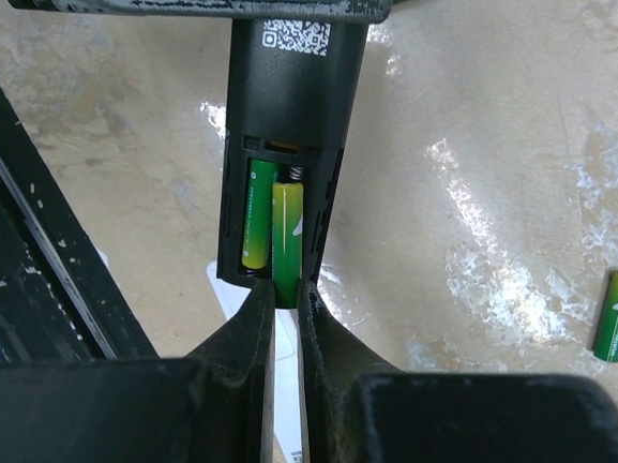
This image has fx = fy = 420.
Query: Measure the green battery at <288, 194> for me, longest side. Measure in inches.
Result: around 1.6 inches
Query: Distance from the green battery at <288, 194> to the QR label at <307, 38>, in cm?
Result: Approximately 4.5 centimeters.
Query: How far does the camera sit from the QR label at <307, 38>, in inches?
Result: Maybe 4.6 inches.
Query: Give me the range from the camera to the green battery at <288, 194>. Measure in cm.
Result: Depth: 13.3 centimeters.
